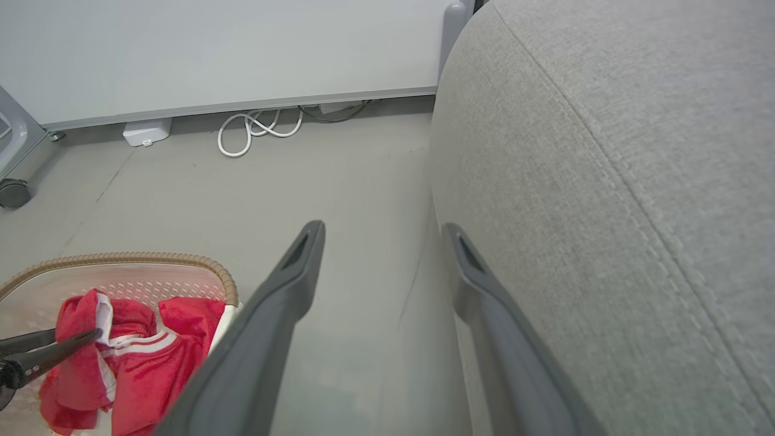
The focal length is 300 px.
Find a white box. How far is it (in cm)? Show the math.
Position in the image: (146, 132)
Opposite edges: (123, 136), (168, 131)
Span in pixels = √((168 − 123)² + (136 − 131)²) = 45 px
Physical span ≈ 9.9 cm
Distance = focal length × physical span ÷ span in pixels = 300 × 9.9 ÷ 45 = 66.0 cm
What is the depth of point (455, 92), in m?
0.285
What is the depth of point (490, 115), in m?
0.214
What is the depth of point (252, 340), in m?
0.064
